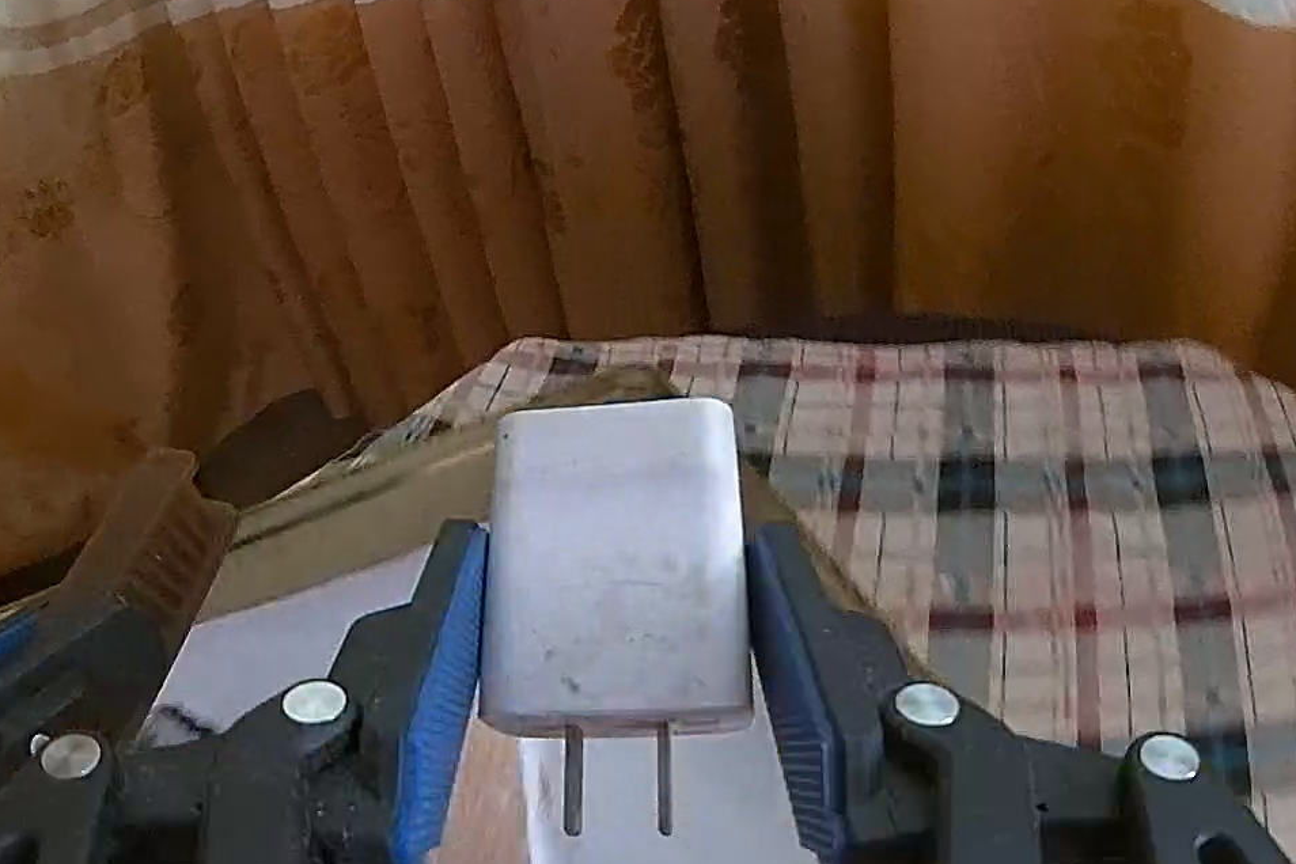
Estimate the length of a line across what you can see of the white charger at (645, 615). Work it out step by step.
Physical size ~ 3.5 cm
Edge pixels: (485, 623), (748, 610)
Size in pixels = sqrt((748 - 485)**2 + (623 - 610)**2) = 263 px
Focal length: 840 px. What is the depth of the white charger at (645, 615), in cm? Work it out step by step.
Depth = focal length * physical size / size in pixels = 840 * 3.5 / 263 = 11.2 cm
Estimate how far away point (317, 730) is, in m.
0.073
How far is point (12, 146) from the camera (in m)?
0.823
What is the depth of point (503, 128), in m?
0.639
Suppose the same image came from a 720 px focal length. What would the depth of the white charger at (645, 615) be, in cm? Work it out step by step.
Depth = focal length * physical size / size in pixels = 720 * 3.5 / 263 = 9.6 cm
